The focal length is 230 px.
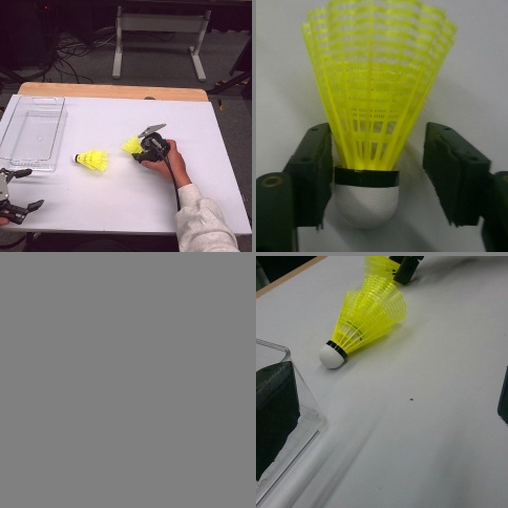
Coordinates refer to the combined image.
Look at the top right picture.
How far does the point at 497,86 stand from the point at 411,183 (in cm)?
7.6

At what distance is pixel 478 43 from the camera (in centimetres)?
14.7

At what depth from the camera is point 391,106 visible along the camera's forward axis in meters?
0.075

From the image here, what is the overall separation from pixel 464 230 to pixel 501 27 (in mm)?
126

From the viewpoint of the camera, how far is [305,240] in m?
0.097

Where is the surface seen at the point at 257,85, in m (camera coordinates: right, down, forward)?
(-0.069, -0.022, 0.120)

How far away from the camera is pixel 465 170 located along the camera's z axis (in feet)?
0.226

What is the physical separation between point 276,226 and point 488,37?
157 millimetres

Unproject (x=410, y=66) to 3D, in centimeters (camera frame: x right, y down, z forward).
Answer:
(0.9, -1.9, 7.4)

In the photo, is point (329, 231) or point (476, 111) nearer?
point (329, 231)

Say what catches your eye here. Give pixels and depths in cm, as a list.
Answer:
- yellow plastic-skirted shuttlecock (375,100): 7.4 cm

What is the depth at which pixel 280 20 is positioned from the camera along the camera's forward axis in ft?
0.450

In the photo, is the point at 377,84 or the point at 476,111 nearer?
the point at 377,84

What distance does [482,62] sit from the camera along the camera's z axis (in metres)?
0.143

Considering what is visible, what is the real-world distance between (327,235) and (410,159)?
53 mm

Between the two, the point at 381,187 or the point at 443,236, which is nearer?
the point at 381,187

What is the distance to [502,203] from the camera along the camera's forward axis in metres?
0.060

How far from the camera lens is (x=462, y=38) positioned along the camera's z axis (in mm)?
148
